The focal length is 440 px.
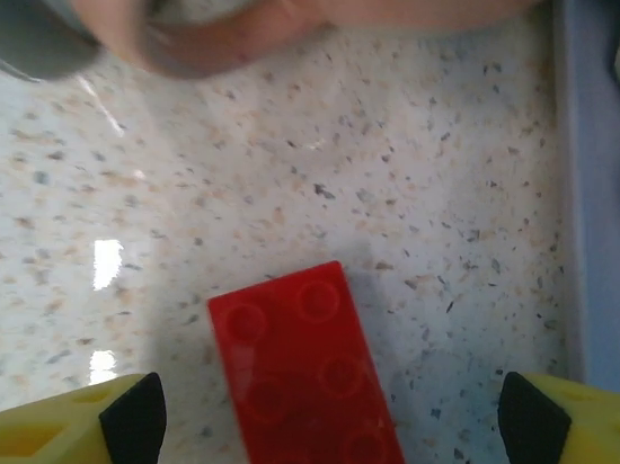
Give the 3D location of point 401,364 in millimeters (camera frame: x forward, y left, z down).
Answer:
(114, -24, 34)

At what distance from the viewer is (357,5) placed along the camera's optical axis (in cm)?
10.0

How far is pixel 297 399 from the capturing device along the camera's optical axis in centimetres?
9.3

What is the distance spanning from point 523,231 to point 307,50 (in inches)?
3.18

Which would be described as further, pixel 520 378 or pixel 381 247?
pixel 381 247

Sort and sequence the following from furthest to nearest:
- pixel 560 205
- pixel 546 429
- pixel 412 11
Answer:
pixel 560 205 > pixel 412 11 > pixel 546 429

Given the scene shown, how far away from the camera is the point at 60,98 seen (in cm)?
12.6

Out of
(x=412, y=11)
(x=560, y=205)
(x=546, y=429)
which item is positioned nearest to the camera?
(x=546, y=429)

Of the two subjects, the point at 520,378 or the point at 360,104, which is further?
the point at 360,104

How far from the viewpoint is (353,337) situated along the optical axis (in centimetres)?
9.5

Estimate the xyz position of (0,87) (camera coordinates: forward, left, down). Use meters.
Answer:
(0.126, 0.087, -0.041)

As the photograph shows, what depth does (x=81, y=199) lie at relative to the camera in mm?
120

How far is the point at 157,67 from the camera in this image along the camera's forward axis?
7.9 cm

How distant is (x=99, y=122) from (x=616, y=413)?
0.14m

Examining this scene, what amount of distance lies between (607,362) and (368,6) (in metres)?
0.11

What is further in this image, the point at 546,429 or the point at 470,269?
the point at 470,269

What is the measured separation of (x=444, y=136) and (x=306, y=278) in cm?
6.1

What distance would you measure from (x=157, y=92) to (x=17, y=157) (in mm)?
42

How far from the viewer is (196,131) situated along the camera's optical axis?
12.4 centimetres

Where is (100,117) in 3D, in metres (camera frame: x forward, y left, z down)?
(0.125, 0.058, -0.032)

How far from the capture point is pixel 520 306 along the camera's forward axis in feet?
0.38

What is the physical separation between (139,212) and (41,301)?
3.3cm

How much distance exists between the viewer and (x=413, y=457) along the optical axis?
11.0 centimetres
